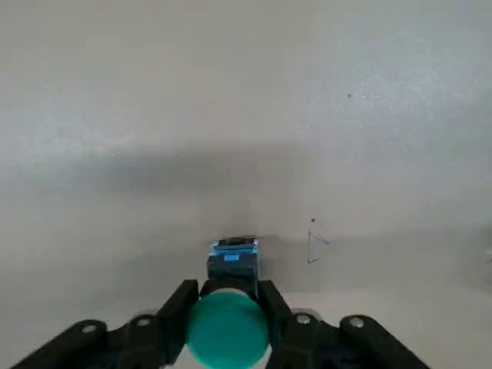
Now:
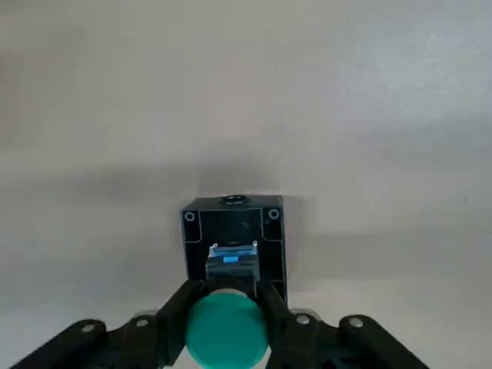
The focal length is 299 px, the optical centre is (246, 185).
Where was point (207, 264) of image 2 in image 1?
moved
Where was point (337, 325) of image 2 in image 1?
on the gripper
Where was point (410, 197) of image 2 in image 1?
[35, 342]
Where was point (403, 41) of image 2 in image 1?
[2, 205]
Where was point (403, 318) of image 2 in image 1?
out of view
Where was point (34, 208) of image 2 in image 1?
out of view
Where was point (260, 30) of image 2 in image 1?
out of view
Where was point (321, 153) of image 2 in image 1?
out of view
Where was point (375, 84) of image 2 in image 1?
out of view
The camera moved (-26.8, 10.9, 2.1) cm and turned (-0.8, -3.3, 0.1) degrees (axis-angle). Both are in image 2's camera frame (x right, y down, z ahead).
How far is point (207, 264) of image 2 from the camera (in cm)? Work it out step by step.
In image 1: it moved, so can't triangulate
Depth ≈ 16.8 cm
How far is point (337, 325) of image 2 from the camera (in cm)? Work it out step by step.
In image 1: it moves with the camera, so can't triangulate
Depth ≈ 24.1 cm
